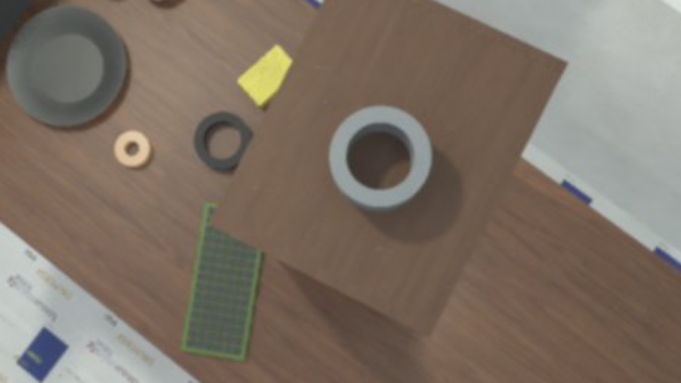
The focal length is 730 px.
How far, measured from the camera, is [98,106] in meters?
1.469

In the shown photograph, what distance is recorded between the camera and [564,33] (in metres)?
1.630

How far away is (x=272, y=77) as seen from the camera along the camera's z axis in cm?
144.9

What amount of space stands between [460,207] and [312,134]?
19.3cm

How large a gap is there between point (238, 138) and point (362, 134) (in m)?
0.663

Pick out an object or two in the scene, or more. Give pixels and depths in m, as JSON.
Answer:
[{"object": "keyboard", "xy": [221, 293], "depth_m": 1.421}, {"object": "plate", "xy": [66, 66], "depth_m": 1.496}]

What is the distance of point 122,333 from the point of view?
2.355 m

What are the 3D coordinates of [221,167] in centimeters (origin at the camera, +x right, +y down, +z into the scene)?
(-23.8, -4.9, 144.2)

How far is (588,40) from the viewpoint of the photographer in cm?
159.0

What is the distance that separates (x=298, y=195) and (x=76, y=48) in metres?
0.871

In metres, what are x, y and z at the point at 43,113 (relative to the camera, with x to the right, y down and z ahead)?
(-0.609, -0.160, 1.469)

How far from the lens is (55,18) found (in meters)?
1.496

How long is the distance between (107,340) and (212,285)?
1113 mm

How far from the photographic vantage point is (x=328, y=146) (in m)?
0.860

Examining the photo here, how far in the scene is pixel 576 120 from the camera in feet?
6.567
